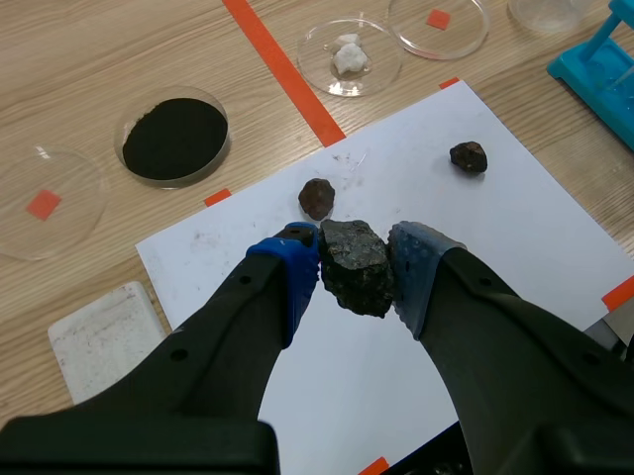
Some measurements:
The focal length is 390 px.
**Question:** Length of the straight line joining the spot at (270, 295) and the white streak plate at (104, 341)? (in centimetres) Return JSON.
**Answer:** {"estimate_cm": 18.2}

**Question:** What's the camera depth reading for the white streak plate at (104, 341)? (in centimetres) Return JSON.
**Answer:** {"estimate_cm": 23.6}

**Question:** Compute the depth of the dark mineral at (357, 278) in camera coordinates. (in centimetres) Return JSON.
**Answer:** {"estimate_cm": 13.0}

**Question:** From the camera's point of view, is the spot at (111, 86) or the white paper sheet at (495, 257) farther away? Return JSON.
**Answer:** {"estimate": "spot at (111, 86)"}

